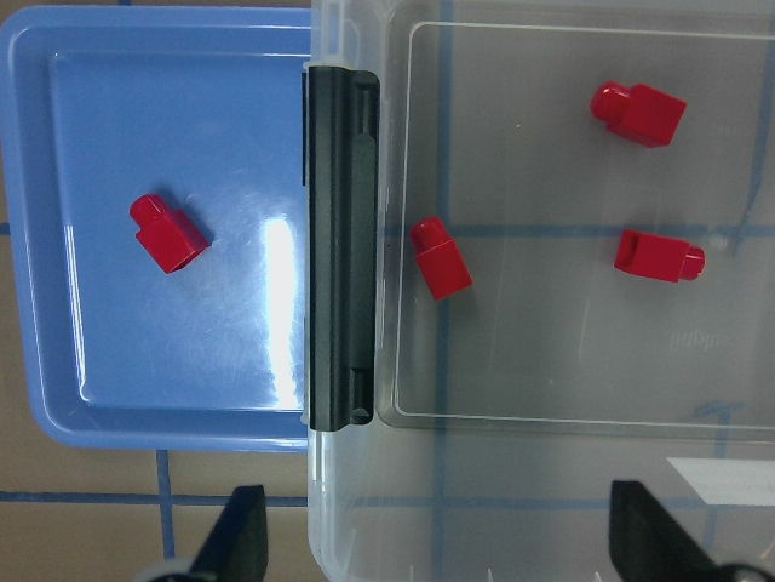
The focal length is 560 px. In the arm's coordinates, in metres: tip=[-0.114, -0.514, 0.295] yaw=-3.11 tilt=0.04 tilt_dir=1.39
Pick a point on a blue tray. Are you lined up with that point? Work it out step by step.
Blue tray: at (130, 102)
Spot straight below the gripper: (412, 308)
Gap right in the image ≈ -0.213 m
Gap up in the image ≈ 0.163 m
Image right, in the arm's axes = (cos(yaw), sin(yaw)) = (cos(-3.11), sin(-3.11)) = (-1.000, -0.032)
Image up, in the arm's axes = (-sin(yaw), cos(yaw)) = (0.032, -1.000)
Move = gap right × image right + gap up × image up = -0.213 × (-1.000, -0.032) + 0.163 × (0.032, -1.000) = (0.218, -0.156) m
Target = tip + move = (-0.114, -0.514) + (0.218, -0.156) = (0.104, -0.670) m
Length of the move = √(0.218² + (-0.156)²) = 0.268 m
Lined up (within 0.02 m)? 0.268 ≥ 0.02, so no
